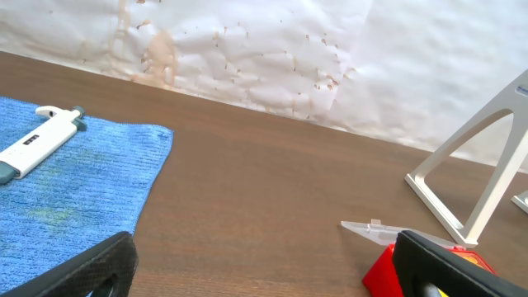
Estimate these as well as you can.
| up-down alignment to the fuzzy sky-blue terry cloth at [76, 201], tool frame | 3.9 inches down |
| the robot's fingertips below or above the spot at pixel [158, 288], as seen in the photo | above |
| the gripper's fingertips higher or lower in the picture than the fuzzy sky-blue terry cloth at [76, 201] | lower |
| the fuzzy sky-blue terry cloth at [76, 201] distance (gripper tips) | 10.5 inches |
